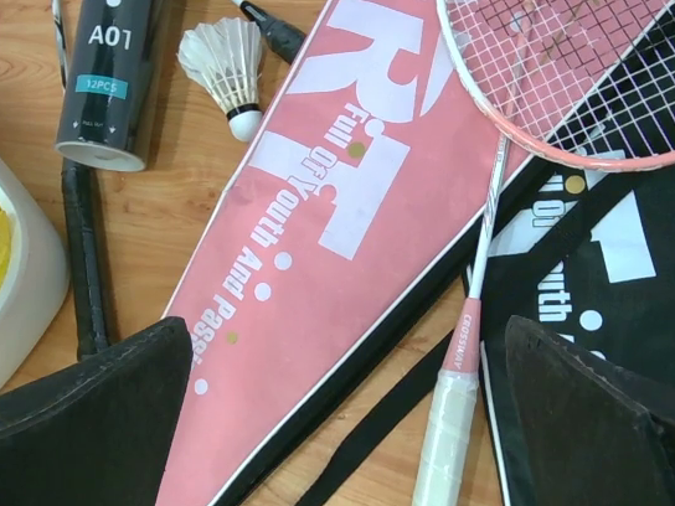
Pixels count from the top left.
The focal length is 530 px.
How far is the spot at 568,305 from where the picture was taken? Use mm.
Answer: 314 millimetres.
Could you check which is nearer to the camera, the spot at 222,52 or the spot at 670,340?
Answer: The spot at 670,340.
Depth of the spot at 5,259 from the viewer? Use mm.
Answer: 357 millimetres.
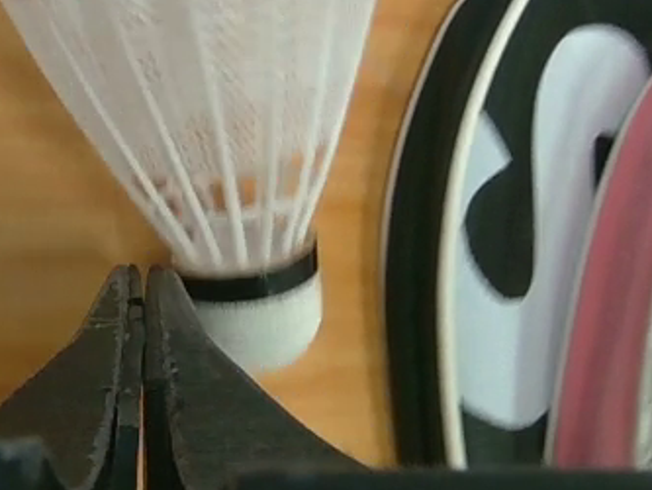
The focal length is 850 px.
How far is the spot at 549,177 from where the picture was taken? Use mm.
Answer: 199 millimetres.
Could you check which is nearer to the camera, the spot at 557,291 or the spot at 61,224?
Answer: The spot at 61,224.
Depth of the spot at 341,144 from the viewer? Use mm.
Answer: 190 millimetres.
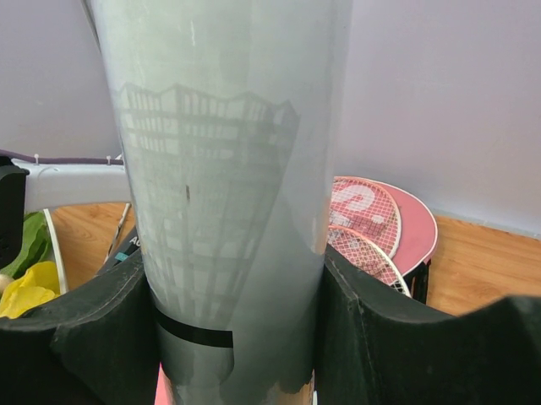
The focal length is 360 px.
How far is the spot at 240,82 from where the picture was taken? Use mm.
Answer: 65 millimetres.
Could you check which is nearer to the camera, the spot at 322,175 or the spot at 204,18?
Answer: The spot at 204,18.
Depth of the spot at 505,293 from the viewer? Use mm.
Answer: 567 millimetres.
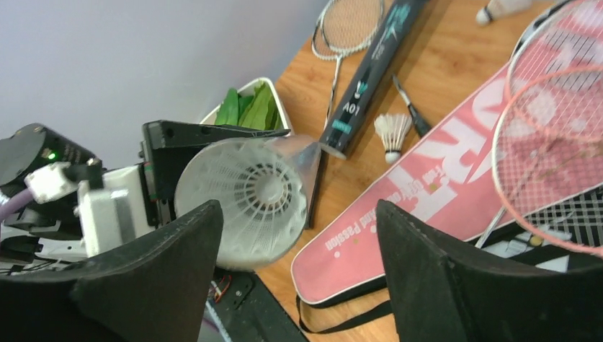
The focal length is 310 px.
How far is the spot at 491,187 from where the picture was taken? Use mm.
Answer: 427 millimetres.
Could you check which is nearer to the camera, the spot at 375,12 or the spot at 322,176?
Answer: The spot at 322,176.
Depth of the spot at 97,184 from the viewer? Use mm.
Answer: 187 millimetres.
